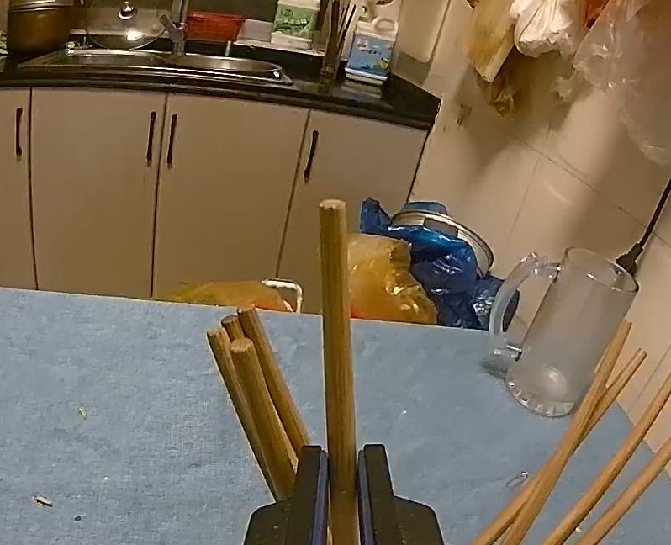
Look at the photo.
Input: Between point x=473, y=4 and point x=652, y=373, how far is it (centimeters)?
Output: Roughly 88.7 centimeters in a straight line.
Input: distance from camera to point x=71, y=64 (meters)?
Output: Point x=71, y=64 sits about 1.225 meters away.
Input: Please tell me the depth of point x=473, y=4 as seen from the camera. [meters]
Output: 1.051 meters or so.
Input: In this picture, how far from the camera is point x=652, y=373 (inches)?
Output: Close to 23.2 inches.
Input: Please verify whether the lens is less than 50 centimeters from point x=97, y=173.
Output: no
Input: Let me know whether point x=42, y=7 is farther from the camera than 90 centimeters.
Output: yes
